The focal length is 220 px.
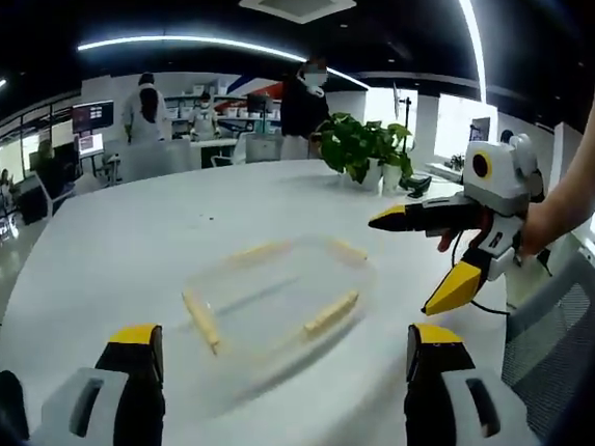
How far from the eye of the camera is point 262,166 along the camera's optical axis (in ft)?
3.538

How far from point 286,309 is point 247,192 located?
1.562 feet

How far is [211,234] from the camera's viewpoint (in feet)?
1.302

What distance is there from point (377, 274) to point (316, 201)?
0.333 meters

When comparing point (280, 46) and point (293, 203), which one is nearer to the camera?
point (293, 203)

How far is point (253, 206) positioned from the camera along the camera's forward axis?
1.797ft

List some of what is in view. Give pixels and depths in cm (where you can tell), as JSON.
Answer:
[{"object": "white desk", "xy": [125, 254], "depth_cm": 29.9}, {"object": "clear container", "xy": [275, 301]}, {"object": "yellow latches", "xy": [330, 312], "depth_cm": 15.6}]

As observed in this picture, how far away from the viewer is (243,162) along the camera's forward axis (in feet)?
8.241

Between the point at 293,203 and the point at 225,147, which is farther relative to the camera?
the point at 225,147

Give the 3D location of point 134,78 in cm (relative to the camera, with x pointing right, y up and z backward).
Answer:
(-358.9, 322.7, -301.9)

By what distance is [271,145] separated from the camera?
255.6 cm

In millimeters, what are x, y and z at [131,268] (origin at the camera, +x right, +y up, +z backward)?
(-264, -71, -271)

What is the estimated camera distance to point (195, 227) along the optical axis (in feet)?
1.370

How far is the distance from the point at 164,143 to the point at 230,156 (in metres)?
2.166

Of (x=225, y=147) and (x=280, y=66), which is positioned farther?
(x=280, y=66)

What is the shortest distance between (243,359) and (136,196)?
66.5cm

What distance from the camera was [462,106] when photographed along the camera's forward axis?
3.722 m

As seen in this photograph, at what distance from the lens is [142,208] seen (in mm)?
490
